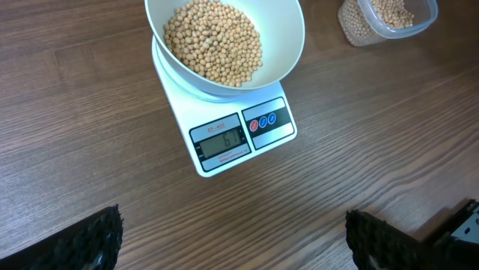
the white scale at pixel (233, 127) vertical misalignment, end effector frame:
down: 5.5 cm
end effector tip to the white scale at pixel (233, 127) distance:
21.8 cm
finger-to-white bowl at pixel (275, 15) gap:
27.6 cm
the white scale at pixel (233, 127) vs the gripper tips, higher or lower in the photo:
higher
